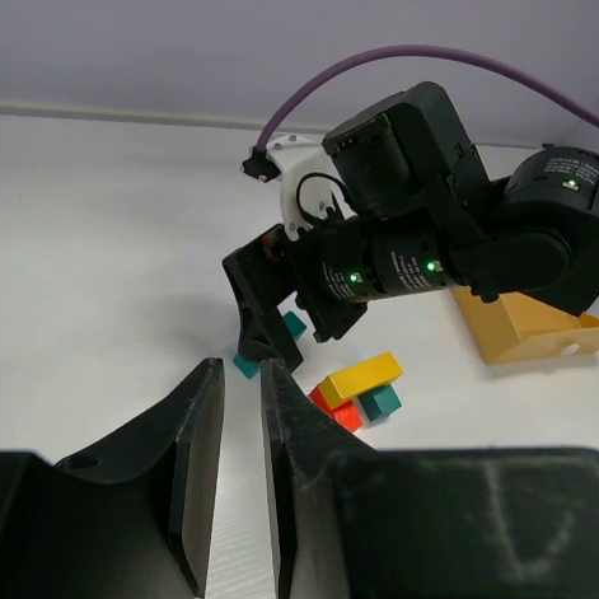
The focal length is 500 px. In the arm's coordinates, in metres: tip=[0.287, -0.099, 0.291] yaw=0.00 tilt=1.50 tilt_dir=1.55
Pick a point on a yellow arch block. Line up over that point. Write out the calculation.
Yellow arch block: at (380, 369)
Spot straight below the gripper: (150, 539)
Error right in the image ~ 0.184 m
Error up in the image ~ 0.142 m
Image right, in the arm's axes = (cos(yaw), sin(yaw)) = (cos(0.00), sin(0.00)) = (1.000, 0.000)
Image up, in the arm's axes = (-sin(yaw), cos(yaw)) = (0.000, 1.000)
Move = error right * image right + error up * image up = 0.184 * (1.000, 0.000) + 0.142 * (0.000, 1.000) = (0.184, 0.142) m
Target = tip + move = (0.287, -0.099) + (0.184, 0.142) = (0.471, 0.043) m
Length of the move = sqrt(0.184**2 + 0.142**2) = 0.232 m
Lined up to begin with (within 0.02 m)? 0.232 >= 0.02, so no
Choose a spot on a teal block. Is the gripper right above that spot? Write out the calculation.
Teal block: at (380, 401)
Spot straight below the gripper: (150, 539)
Error right in the image ~ 0.195 m
Error up in the image ~ 0.124 m
Image right, in the arm's axes = (cos(yaw), sin(yaw)) = (cos(0.00), sin(0.00)) = (1.000, 0.000)
Image up, in the arm's axes = (-sin(yaw), cos(yaw)) = (0.000, 1.000)
Move = error right * image right + error up * image up = 0.195 * (1.000, 0.000) + 0.124 * (0.000, 1.000) = (0.195, 0.124) m
Target = tip + move = (0.287, -0.099) + (0.195, 0.124) = (0.482, 0.025) m
Length of the move = sqrt(0.195**2 + 0.124**2) = 0.231 m
Lined up (within 0.02 m)? 0.231 >= 0.02, so no
